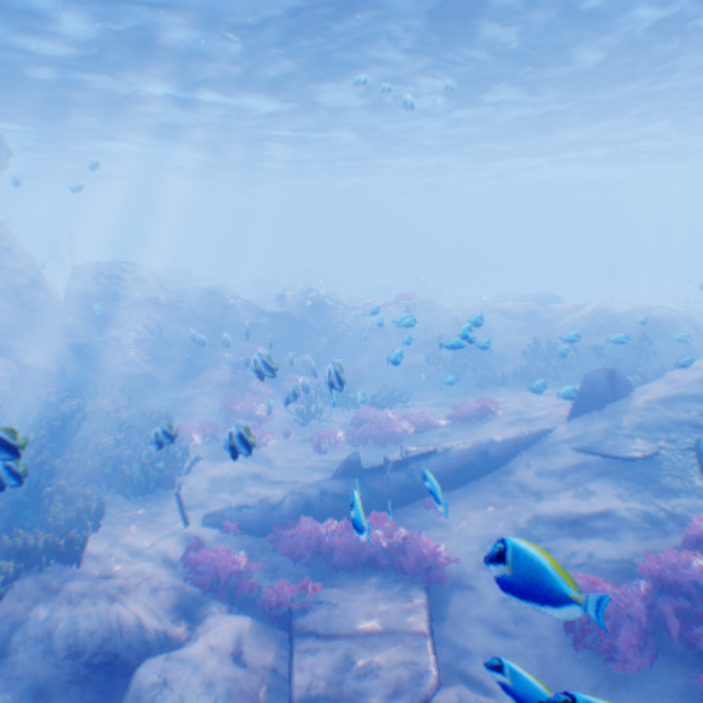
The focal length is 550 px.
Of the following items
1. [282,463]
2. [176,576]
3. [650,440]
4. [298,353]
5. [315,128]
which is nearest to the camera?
[176,576]

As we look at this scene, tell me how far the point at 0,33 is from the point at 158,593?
1697 cm

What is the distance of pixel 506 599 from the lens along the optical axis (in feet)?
30.3

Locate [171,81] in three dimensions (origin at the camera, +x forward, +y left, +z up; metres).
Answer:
(21.48, 7.28, 10.88)

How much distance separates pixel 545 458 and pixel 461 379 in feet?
34.5

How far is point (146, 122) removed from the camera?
28.3 meters

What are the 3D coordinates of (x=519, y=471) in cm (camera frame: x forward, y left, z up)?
(1224, -366, -260)

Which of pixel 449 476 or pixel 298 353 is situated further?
pixel 298 353

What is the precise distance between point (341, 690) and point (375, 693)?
0.44 meters

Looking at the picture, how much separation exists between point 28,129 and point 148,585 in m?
28.5

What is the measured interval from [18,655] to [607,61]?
83.9 ft

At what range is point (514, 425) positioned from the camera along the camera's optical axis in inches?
567

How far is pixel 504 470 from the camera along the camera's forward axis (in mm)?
12604

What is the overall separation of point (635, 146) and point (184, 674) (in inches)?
1886

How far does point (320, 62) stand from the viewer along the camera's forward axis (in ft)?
65.8

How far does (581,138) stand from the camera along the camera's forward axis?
126 feet

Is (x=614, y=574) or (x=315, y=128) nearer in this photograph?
(x=614, y=574)

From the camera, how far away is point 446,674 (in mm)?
8475

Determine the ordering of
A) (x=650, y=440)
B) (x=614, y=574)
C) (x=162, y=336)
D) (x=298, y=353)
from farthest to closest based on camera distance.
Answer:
(x=298, y=353), (x=162, y=336), (x=650, y=440), (x=614, y=574)

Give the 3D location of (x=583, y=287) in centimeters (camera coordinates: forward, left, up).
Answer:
(6393, -2664, 748)

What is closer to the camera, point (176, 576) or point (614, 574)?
point (614, 574)

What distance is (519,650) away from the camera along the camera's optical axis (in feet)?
27.8

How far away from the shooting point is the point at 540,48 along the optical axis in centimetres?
1967
